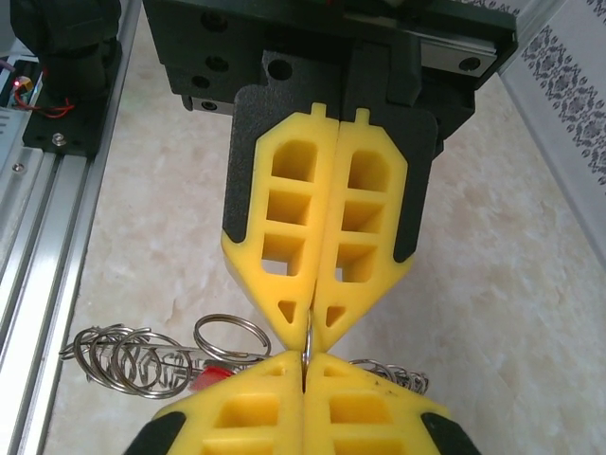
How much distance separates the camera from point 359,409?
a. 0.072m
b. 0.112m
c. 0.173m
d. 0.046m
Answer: a
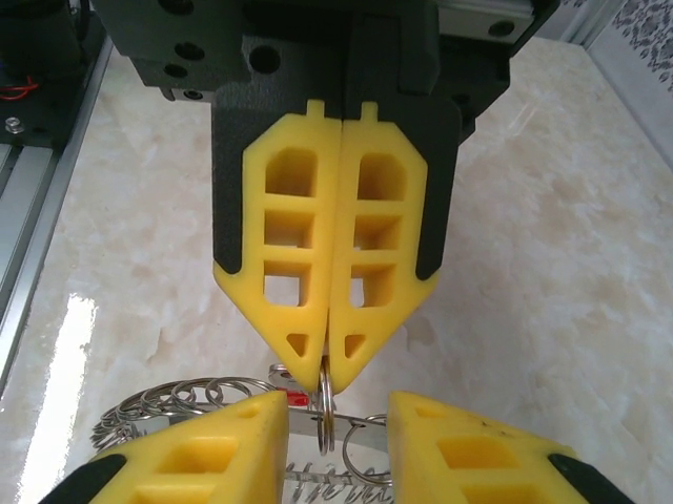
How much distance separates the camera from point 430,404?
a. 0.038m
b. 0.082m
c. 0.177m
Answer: b
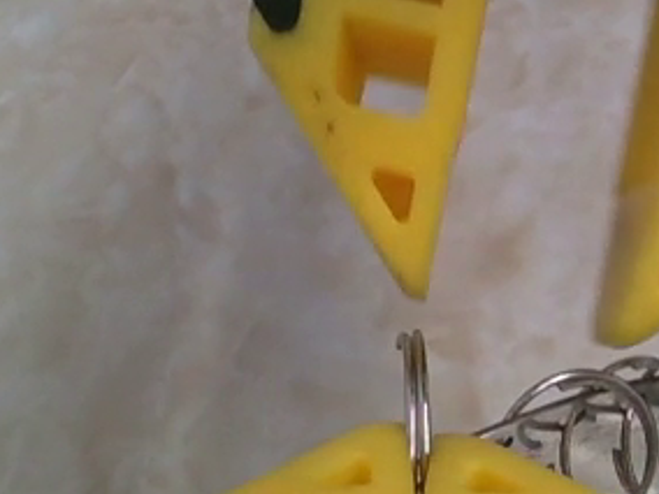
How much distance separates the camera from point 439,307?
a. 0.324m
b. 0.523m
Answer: a
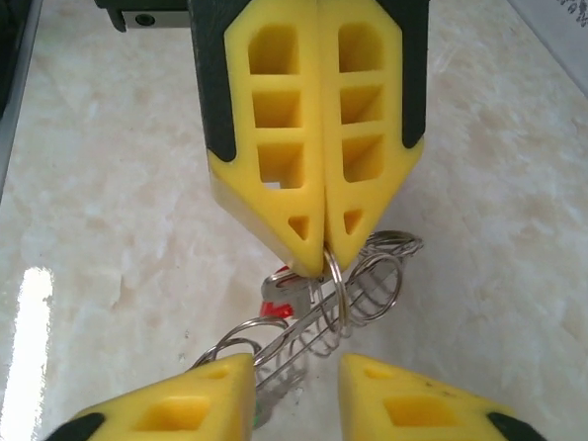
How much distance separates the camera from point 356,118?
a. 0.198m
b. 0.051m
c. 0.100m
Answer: c
